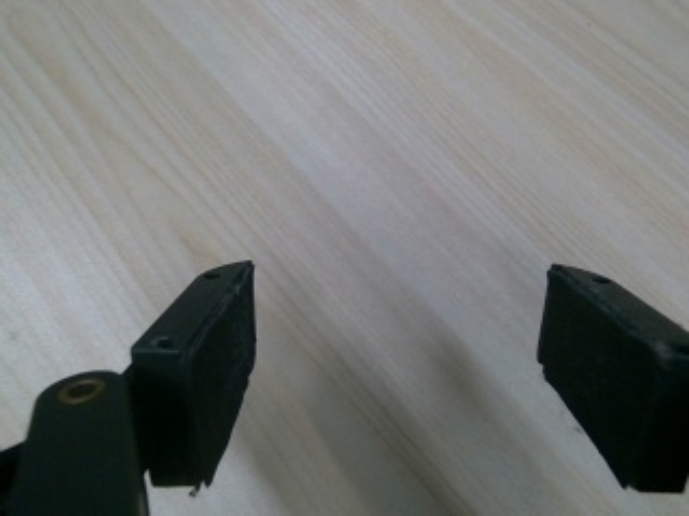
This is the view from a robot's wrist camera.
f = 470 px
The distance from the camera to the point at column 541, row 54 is 15.6 centimetres.
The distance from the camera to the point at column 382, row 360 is 13.0 centimetres.
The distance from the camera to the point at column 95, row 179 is 14.0 centimetres.
